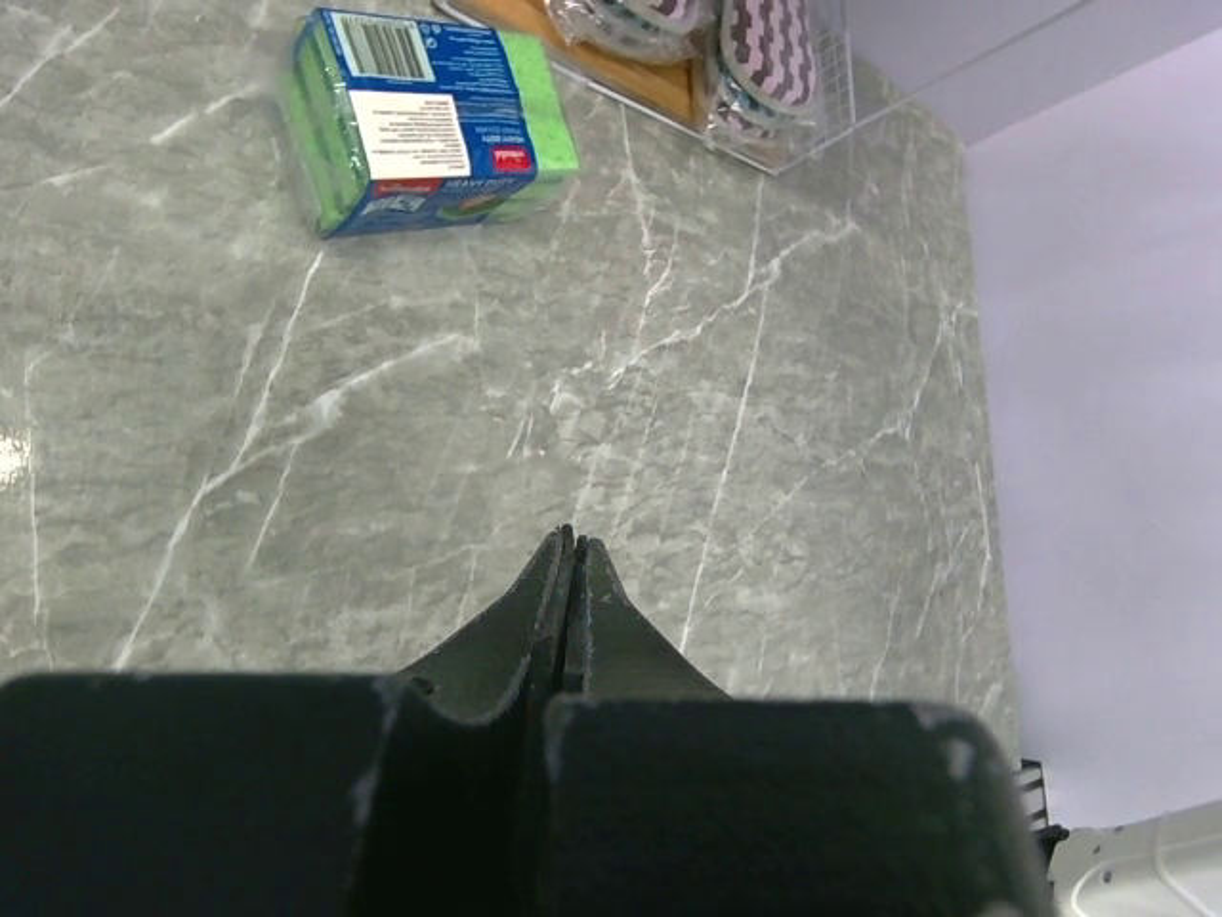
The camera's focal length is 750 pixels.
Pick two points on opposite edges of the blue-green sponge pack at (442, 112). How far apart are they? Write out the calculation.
Physical span ≈ 13.0 cm
Edges: (288, 126), (558, 102)
Apparent span = sqrt((558 - 288)^2 + (126 - 102)^2) = 271 px
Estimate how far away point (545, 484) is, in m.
0.420
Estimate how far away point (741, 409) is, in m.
0.541
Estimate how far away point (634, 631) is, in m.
0.095
